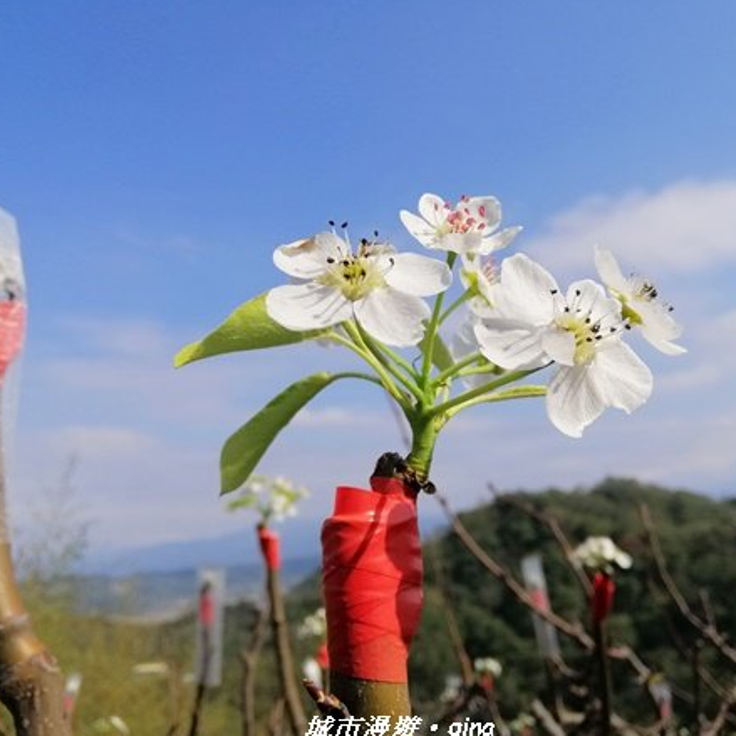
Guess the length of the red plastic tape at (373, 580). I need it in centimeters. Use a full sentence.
The span of the red plastic tape at (373, 580) along its longest direction is 4.0 centimeters.
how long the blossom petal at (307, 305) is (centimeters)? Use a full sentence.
End to end, the blossom petal at (307, 305) spans about 1.8 centimeters.
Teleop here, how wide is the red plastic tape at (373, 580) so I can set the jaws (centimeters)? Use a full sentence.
The physical width of the red plastic tape at (373, 580) comes out to 1.9 centimeters.
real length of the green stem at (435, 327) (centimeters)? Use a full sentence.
The span of the green stem at (435, 327) along its longest direction is 2.8 centimeters.
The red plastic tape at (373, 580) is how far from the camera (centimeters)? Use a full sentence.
The red plastic tape at (373, 580) has a depth from the camera of 23.4 centimeters.
